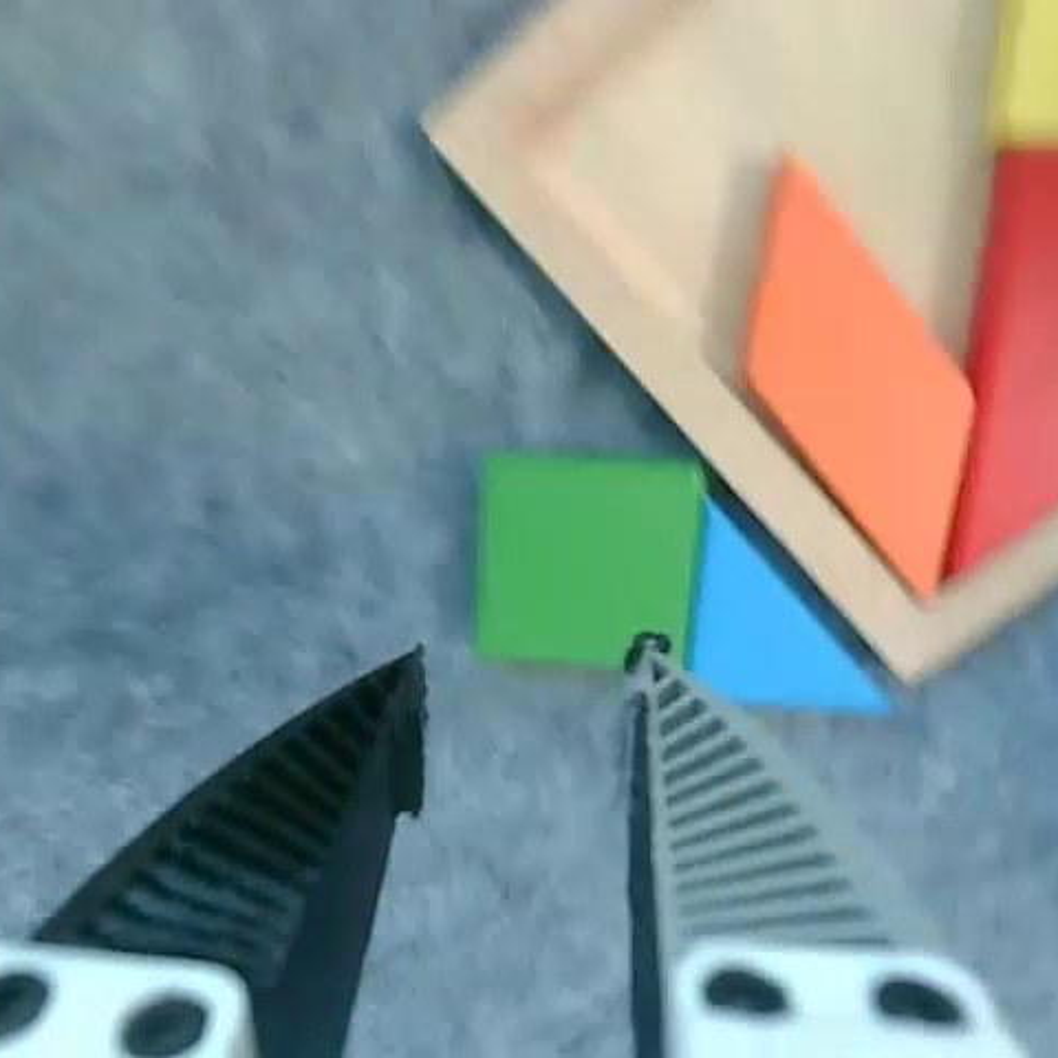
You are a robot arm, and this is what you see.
The square wooden tray @ (624, 133) is the target; the vertical direction the blue triangle needs to travel in the image is up.
Vertical direction in the photo, the square wooden tray @ (624, 133) to the green square: down.
To place the blue triangle at the green square, the robot would have to move it horizontally to the left in the image.
